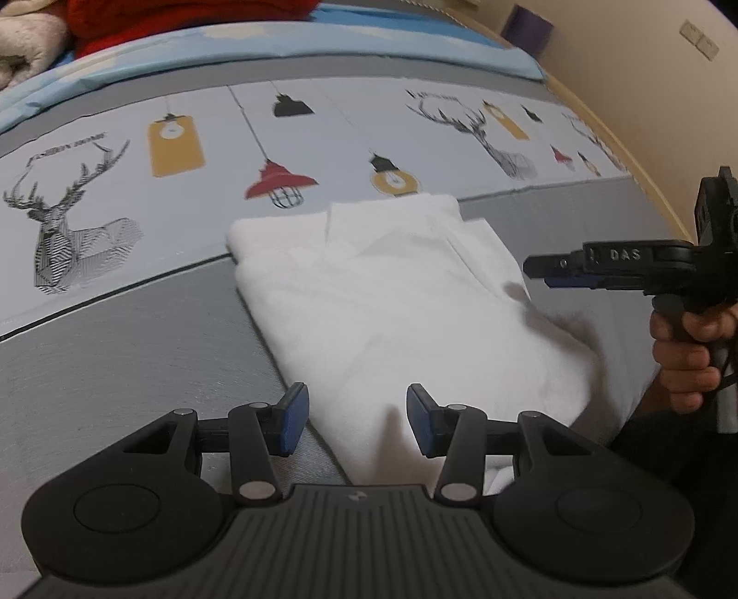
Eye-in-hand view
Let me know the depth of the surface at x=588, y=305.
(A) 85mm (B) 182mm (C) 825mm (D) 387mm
D
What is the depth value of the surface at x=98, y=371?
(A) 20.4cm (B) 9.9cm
A
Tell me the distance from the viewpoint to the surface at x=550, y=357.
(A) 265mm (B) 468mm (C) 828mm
A
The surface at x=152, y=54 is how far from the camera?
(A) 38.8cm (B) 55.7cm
A
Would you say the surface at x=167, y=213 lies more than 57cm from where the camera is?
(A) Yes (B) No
B
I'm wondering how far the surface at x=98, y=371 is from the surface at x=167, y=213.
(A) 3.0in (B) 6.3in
B
